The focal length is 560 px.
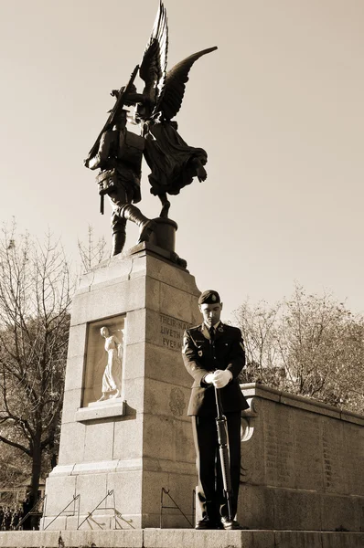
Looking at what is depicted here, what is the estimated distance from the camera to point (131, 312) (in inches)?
357

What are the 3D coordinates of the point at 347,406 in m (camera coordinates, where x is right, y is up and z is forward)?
(7.90, -6.37, 26.89)

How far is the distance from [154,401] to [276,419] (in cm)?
189

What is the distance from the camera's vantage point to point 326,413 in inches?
392

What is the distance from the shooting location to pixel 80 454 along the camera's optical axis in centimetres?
880

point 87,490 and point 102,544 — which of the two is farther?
point 87,490

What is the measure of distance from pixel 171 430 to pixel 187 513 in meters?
1.20

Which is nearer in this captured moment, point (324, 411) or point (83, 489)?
point (83, 489)

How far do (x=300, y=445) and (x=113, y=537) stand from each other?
3.97 m

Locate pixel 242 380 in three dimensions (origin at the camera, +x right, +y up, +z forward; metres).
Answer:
(2.89, -5.06, 26.69)

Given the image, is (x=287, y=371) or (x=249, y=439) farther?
(x=287, y=371)

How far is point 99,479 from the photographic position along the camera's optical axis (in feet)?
27.0

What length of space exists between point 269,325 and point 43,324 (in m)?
11.9

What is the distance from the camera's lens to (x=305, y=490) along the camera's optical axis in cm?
871

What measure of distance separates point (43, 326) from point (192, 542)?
1733 centimetres

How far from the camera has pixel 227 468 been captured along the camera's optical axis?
202 inches

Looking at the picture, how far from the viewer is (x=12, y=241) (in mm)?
21688

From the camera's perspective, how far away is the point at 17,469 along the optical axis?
96.5ft

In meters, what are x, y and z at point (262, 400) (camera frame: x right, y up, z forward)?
(1.18, -1.87, 8.32)

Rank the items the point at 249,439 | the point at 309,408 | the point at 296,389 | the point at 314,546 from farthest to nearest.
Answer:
1. the point at 296,389
2. the point at 309,408
3. the point at 249,439
4. the point at 314,546

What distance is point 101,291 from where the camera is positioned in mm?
9688

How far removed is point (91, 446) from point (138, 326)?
199 cm

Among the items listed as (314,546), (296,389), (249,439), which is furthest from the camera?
(296,389)
